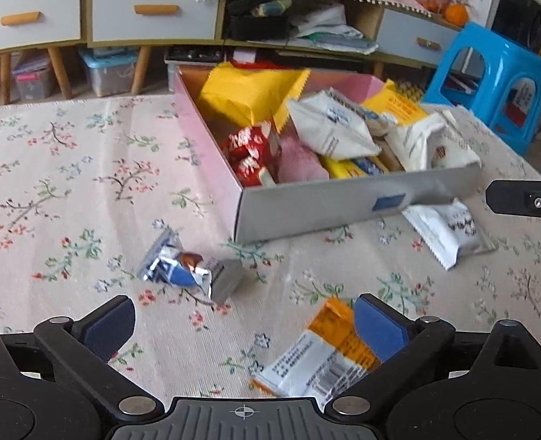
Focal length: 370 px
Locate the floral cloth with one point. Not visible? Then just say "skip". (x=25, y=215)
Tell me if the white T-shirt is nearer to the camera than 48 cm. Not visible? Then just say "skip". skip
